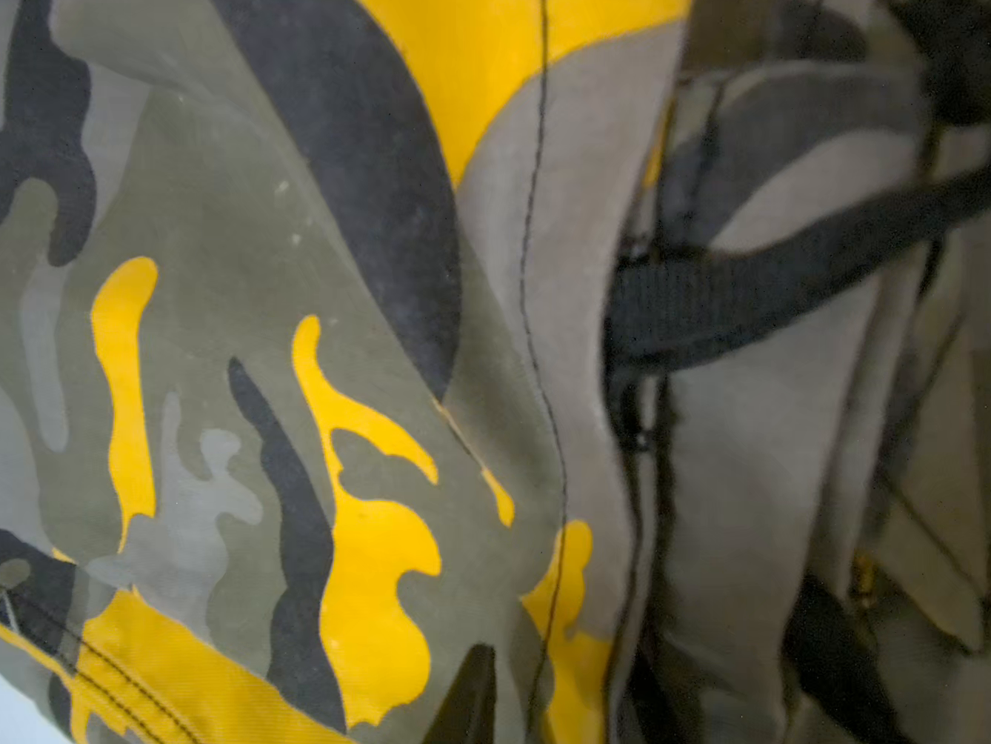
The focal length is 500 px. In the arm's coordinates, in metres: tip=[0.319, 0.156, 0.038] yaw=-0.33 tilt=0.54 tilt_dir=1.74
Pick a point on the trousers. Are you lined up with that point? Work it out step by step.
Trousers: at (207, 341)
Going straight down, the gripper lands at: (542, 673)
Error right in the image ~ -0.081 m
Error up in the image ~ 0.061 m
Image right, in the arm's axes = (cos(yaw), sin(yaw)) = (cos(-0.33), sin(-0.33)) = (0.946, -0.324)
Image up, in the arm's axes = (-sin(yaw), cos(yaw)) = (0.324, 0.946)
Move = error right * image right + error up * image up = -0.081 * (0.946, -0.324) + 0.061 * (0.324, 0.946) = (-0.057, 0.084) m
Target = tip + move = (0.319, 0.156) + (-0.057, 0.084) = (0.262, 0.240) m
Length of the move = sqrt((-0.057)**2 + 0.084**2) = 0.102 m
Lined up (within 0.02 m)? 0.102 >= 0.02, so no
